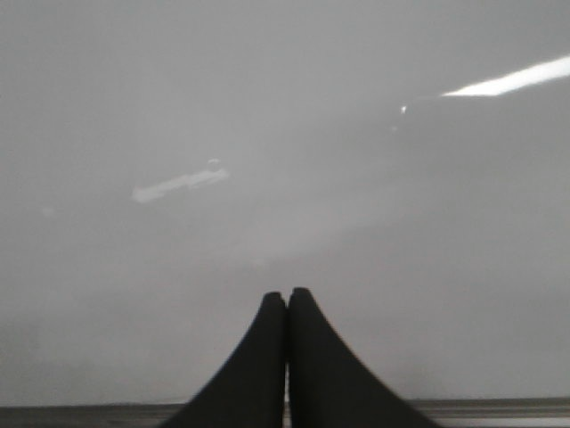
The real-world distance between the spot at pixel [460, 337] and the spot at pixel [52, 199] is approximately 25 centimeters.
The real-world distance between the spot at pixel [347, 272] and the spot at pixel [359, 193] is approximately 4 centimeters.
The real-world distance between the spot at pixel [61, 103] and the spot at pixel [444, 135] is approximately 21 centimeters.
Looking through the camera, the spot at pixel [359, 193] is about 21 centimeters away.
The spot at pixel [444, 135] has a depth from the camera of 19 centimeters.
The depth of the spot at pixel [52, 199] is 27 centimeters.
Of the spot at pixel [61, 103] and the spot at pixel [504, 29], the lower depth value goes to the spot at pixel [504, 29].
